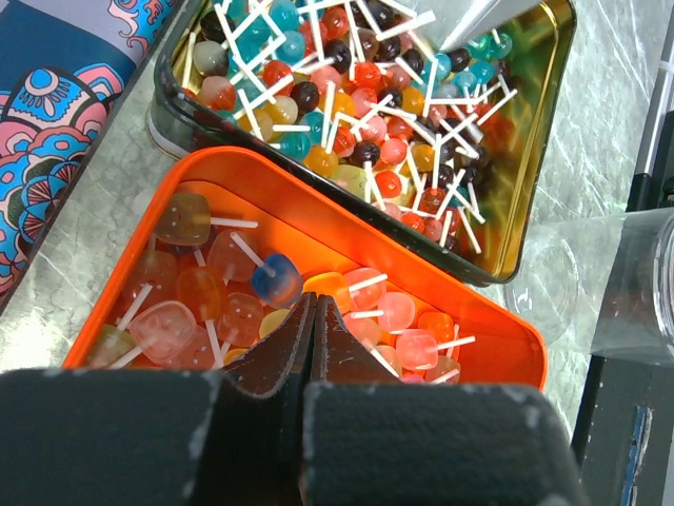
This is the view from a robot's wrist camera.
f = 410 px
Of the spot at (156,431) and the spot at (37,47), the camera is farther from the spot at (37,47).
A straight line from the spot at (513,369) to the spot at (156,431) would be 21 centimeters long.
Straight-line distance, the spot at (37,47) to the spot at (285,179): 10 centimeters.
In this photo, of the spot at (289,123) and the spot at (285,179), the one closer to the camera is the spot at (285,179).
